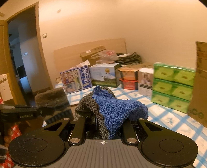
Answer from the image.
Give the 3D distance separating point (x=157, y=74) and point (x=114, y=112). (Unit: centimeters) 53.0 centimeters
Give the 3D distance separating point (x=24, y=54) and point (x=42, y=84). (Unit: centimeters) 114.4 centimeters
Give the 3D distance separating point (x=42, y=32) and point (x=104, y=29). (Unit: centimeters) 115.1 centimeters
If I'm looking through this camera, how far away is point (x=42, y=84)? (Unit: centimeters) 257.4 centimeters
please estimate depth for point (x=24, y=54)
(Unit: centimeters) 206.5 centimeters
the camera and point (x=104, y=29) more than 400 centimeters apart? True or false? False
